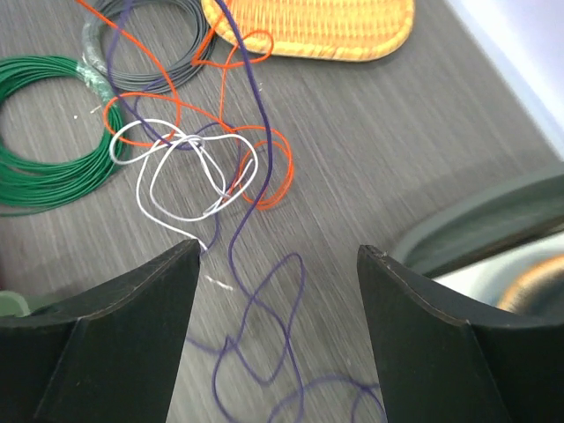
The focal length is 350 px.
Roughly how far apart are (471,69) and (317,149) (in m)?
0.18

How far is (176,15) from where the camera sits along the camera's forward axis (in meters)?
0.33

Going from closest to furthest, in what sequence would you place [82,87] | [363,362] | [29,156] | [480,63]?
[363,362] < [29,156] < [82,87] < [480,63]

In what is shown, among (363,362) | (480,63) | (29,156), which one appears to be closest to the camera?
(363,362)

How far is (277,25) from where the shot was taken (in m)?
0.32

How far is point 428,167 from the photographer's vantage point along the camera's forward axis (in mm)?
304

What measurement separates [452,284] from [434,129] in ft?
0.48

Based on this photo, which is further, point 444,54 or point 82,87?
point 444,54

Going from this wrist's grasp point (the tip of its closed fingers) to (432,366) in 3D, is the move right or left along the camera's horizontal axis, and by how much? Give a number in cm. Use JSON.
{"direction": "right", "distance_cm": 3.6}

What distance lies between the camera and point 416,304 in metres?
0.08

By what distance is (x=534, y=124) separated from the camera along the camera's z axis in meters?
0.33

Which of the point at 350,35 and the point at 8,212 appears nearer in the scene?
the point at 8,212

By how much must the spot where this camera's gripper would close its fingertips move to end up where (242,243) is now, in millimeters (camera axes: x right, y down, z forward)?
(-29, 8, 124)

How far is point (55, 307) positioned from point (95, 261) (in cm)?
20.6

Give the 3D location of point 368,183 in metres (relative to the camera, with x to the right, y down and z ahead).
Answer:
(0.073, -0.023, 0.295)

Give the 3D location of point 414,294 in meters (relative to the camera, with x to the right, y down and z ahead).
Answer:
(0.034, 0.021, 0.088)

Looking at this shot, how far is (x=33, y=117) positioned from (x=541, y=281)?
1.328ft

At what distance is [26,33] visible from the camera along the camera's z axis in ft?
1.02

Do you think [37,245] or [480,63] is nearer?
[37,245]

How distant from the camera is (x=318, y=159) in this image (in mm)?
298

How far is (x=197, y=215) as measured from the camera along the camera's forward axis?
27.7 centimetres

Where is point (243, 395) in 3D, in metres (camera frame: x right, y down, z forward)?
(-0.028, 0.131, 0.243)

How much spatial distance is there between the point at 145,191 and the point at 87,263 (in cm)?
7.0

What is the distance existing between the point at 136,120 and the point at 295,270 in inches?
7.36

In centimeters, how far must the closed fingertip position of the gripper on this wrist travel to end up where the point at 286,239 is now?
12.8

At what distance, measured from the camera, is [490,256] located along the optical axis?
10.01 inches

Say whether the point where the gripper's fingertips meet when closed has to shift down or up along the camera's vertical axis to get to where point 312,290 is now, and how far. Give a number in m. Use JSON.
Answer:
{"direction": "down", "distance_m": 0.043}
